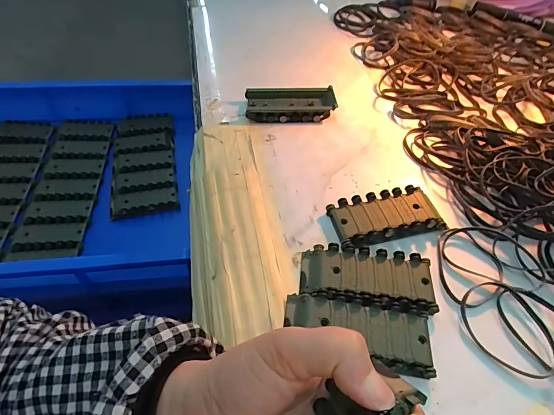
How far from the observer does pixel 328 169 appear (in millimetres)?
360

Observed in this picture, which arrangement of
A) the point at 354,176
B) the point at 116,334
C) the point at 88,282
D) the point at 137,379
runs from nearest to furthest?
1. the point at 137,379
2. the point at 116,334
3. the point at 354,176
4. the point at 88,282

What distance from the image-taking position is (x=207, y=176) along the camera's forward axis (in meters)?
0.348

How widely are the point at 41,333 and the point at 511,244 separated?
37.4cm

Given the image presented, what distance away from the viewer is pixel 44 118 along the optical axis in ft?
2.126

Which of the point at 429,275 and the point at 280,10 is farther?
the point at 280,10

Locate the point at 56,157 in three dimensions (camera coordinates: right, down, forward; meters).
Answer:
(-0.352, -0.079, 0.588)

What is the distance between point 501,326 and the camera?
0.867 feet

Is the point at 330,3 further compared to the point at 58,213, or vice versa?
the point at 330,3

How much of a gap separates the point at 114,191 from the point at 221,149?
0.256m

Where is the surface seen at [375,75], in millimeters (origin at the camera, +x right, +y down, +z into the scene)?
(128, -172, 481)

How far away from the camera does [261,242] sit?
11.53 inches

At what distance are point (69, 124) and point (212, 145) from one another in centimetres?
39.8

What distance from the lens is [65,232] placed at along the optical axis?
495mm

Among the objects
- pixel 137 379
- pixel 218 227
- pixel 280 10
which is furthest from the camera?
pixel 280 10

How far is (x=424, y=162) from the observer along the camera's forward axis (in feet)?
1.217

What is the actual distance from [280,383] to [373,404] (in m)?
0.040

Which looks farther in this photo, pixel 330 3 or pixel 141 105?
pixel 330 3

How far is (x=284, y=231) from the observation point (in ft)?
1.019

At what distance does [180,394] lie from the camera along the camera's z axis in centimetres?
18.4

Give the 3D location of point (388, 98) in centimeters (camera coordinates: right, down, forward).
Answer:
(13.2, -12.9, 43.6)

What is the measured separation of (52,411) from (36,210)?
0.388 meters
